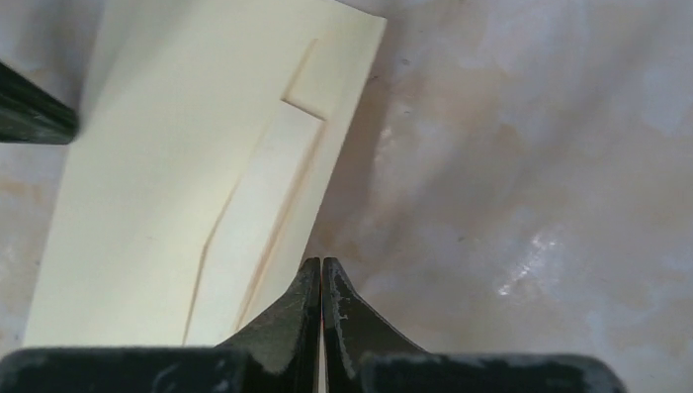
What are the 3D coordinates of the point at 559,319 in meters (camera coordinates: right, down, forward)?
(0.075, 0.044, 0.152)

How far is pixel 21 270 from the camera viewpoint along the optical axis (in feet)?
0.713

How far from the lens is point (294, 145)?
168 millimetres

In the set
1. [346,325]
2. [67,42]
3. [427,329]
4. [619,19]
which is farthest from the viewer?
[67,42]

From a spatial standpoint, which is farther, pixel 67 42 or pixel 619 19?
pixel 67 42

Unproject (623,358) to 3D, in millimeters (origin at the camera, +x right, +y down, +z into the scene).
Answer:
(96, 56, 148)

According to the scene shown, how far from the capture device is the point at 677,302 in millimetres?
141

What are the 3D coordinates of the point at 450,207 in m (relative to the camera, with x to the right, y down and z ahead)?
(0.037, 0.004, 0.156)

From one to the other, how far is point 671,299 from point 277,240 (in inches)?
5.57

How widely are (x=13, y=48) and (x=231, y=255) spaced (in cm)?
14.5

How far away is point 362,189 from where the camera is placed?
0.163 meters

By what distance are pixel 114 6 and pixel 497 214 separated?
178 mm

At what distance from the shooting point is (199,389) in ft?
0.102

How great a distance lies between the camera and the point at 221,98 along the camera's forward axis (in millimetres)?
172

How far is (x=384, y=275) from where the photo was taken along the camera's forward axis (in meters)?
0.166

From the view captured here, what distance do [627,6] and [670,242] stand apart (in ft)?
0.248

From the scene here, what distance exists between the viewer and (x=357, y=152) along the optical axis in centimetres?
16.2

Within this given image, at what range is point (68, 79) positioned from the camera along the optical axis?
0.191 metres

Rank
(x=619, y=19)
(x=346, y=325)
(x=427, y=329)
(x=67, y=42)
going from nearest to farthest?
1. (x=346, y=325)
2. (x=619, y=19)
3. (x=427, y=329)
4. (x=67, y=42)

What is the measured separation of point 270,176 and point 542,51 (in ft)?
0.351

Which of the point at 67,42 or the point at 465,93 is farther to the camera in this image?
the point at 67,42

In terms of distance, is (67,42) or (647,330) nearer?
(647,330)

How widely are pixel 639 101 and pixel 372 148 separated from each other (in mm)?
87
